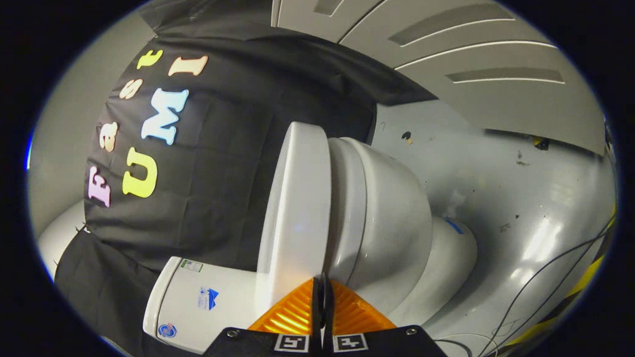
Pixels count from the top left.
The scene depth at the surface at (x=201, y=165) is 38 inches.
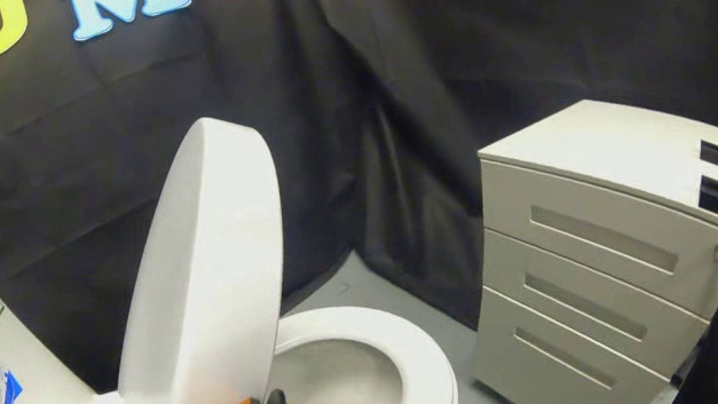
The scene depth at the surface at (x=517, y=315) is 22 inches.
